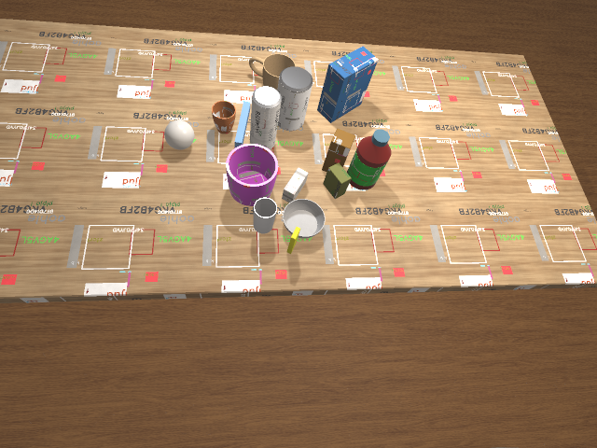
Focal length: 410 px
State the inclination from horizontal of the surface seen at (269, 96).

0 deg

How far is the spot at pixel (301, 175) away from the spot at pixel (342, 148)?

4 in

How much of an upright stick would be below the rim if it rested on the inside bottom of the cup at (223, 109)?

2 in

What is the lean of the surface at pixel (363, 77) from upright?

0 deg

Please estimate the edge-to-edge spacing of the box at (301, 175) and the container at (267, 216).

2 in

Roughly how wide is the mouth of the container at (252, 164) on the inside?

3 in

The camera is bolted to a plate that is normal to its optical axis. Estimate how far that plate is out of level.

28 deg

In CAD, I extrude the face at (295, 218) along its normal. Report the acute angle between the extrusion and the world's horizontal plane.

90 deg

